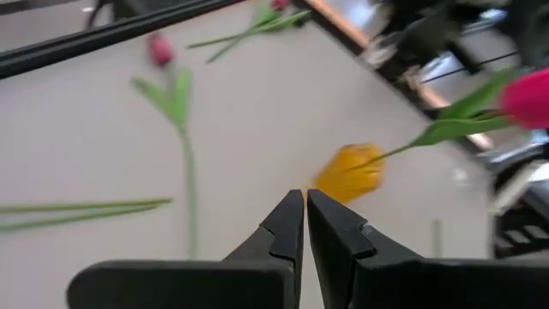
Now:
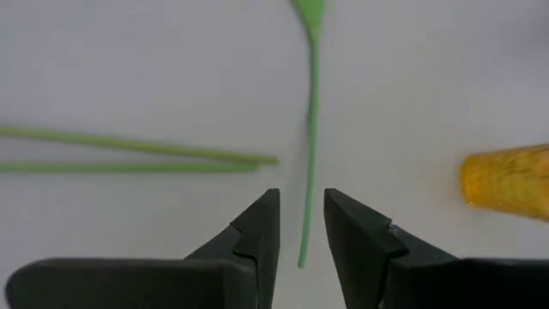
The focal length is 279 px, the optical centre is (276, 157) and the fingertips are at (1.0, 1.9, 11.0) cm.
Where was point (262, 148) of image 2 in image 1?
[158, 194]
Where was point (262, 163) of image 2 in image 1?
[160, 202]
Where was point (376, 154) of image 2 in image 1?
[245, 185]
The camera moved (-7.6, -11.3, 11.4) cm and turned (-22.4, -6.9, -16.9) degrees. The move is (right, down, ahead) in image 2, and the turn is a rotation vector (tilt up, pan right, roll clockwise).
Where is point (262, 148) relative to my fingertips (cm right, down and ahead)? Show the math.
Same point in image 1: (158, 194)
Lens distortion: small
With the camera's turn undone = (158, 194) rotated by (22.4, 6.9, 16.9) degrees = (202, 53)
Disparity in y = 53 − 148 = -95 px
Pixels from centre = 53 − 157 = -104 px
Depth = (focal length × move down − pixels from centre × move ahead) ÷ disparity = (279 × (-11.3) − (-104) × 11.4) ÷ (-95) = (-3152.7 − (-1185.6)) ÷ (-95) = -1967.1 ÷ (-95) = 20.7 cm
Right of the camera = (x − centre x) × depth ÷ focal length = (262 − 276) × 20.7 ÷ 279 = -1.0 cm
Down from the camera = (y − centre y) × depth ÷ focal length = (148 − 157) × 20.7 ÷ 279 = -0.7 cm
From the fingertips = (right, down, depth) − fingertips = (-1.0, -0.7, 20.7) − (1.0, 1.9, 11.0) = (-2.0, -2.6, 9.7) cm
Between the fingers? no
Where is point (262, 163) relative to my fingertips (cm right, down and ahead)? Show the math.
Same point in image 1: (160, 202)
Lens distortion: small
With the camera's turn undone = (160, 202) rotated by (22.4, 6.9, 16.9) degrees = (202, 62)
Disparity in y = 62 − 163 = -101 px
Pixels from centre = 62 − 157 = -95 px
Depth = (focal length × move down − pixels from centre × move ahead) ÷ disparity = (279 × (-11.3) − (-95) × 11.4) ÷ (-101) = (-3152.7 − (-1083)) ÷ (-101) = -2069.7 ÷ (-101) = 20.5 cm
Right of the camera = (x − centre x) × depth ÷ focal length = (262 − 276) × 20.5 ÷ 279 = -1.0 cm
Down from the camera = (y − centre y) × depth ÷ focal length = (163 − 157) × 20.5 ÷ 279 = 0.4 cm
From the fingertips = (right, down, depth) − fingertips = (-1.0, 0.4, 20.5) − (1.0, 1.9, 11.0) = (-2.0, -1.5, 9.5) cm
Between the fingers? no
